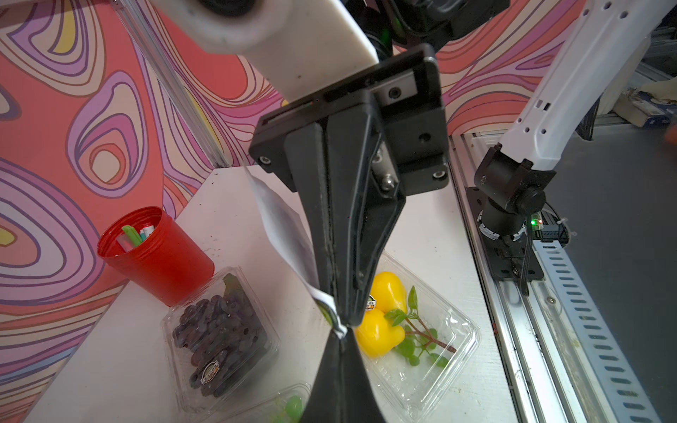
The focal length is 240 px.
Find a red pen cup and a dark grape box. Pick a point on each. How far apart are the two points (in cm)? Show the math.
Red pen cup: pixel (168, 265), depth ≈ 40.4 cm
Dark grape box: pixel (222, 338), depth ≈ 32.4 cm
Offset in the image plane ≈ 15.2 cm
Depth offset = 40.4 − 32.4 = 8.0 cm
Total distance = √(offset in the image plane² + depth offset²) = √(15.2² + 8.0²) = 17.2 cm
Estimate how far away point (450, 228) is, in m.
0.456
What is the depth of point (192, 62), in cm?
62.9
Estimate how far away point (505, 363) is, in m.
0.312
